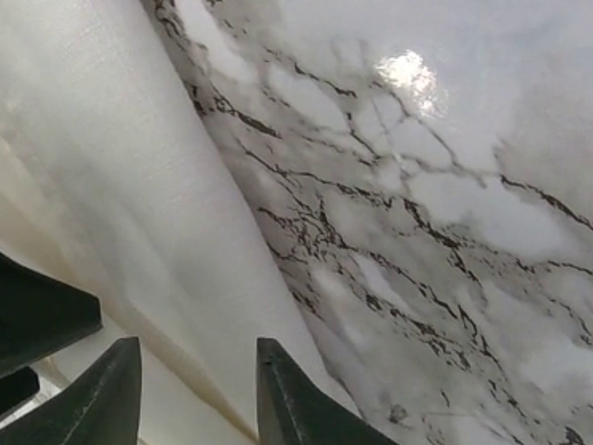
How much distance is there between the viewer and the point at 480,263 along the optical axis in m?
0.14

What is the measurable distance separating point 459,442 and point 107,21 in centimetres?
13.9

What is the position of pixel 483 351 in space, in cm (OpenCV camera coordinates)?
(4.4, 3.1, 15.1)

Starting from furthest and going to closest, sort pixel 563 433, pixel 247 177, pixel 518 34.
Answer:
pixel 247 177
pixel 563 433
pixel 518 34

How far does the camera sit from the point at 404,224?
15.1 cm

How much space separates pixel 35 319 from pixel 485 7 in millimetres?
132

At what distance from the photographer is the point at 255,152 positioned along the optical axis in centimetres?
16.5

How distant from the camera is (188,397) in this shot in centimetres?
18.7

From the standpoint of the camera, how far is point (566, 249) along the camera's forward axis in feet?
0.44

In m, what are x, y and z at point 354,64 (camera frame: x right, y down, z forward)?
(0.012, -0.035, 0.144)

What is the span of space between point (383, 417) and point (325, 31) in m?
0.10

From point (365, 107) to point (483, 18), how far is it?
3.0cm

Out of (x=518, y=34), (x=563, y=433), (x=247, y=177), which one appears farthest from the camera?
(x=247, y=177)

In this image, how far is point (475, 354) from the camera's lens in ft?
0.50

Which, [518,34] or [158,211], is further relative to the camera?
[158,211]

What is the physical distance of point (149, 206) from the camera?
16.5cm

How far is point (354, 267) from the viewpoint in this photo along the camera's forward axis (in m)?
0.16

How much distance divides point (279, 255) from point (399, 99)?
5.5cm

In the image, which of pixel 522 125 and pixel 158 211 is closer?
pixel 522 125

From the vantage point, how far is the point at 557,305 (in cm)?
13.9

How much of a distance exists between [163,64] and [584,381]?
0.12 metres

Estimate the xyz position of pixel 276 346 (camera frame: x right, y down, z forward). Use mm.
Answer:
(-4, 27, 135)
